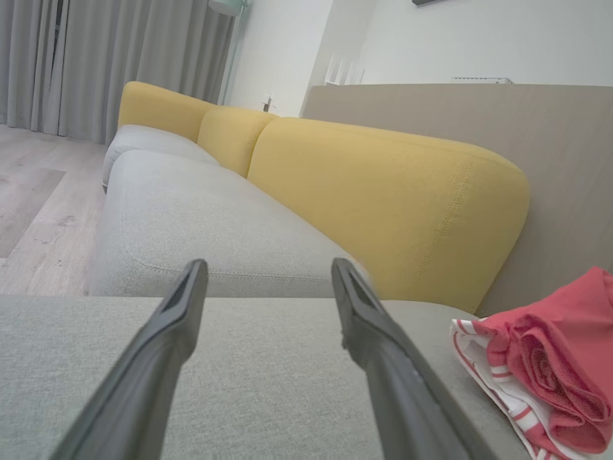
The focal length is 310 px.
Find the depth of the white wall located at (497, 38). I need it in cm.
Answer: Approx. 127.2 cm.
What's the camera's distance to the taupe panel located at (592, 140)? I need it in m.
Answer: Approx. 0.767 m.
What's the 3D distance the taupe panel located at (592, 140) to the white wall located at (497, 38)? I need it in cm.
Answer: Approx. 73.1 cm.
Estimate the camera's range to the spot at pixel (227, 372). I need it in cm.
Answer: Approx. 23.2 cm.
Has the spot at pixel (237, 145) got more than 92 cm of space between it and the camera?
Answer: Yes.
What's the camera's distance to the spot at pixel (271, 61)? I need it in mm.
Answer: Approx. 2303 mm.
